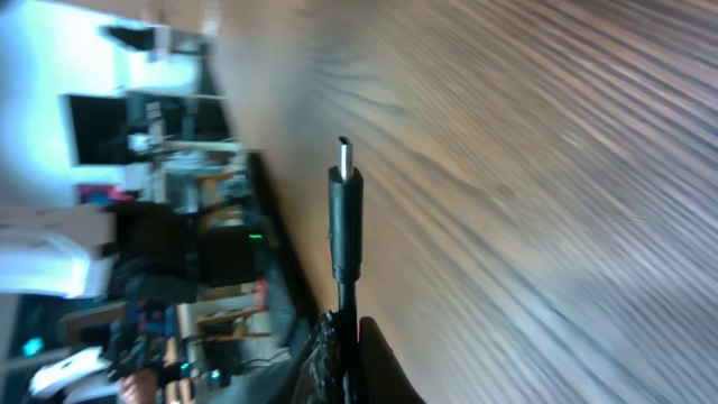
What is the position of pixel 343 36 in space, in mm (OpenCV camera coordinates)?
(-9, -124, 276)

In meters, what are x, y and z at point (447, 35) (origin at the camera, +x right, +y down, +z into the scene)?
(0.047, -0.085, 0.187)

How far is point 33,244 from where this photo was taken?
261 mm

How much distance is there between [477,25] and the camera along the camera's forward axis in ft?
0.559

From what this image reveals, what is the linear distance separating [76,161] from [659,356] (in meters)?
2.736

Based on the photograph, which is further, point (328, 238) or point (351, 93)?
point (328, 238)

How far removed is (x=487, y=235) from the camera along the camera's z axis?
0.171 meters

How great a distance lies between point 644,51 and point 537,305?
100mm

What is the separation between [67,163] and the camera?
7.937ft

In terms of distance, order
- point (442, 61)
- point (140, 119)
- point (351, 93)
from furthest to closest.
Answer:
point (140, 119) → point (351, 93) → point (442, 61)

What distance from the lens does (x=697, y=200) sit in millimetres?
106

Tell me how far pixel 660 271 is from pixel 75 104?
284.3cm

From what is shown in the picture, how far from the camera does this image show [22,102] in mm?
2307

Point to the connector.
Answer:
[344, 213]

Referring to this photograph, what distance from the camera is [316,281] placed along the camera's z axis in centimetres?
33.4

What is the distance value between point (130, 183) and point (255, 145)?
2.197 metres

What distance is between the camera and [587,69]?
0.130 meters

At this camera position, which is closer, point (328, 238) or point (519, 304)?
point (519, 304)
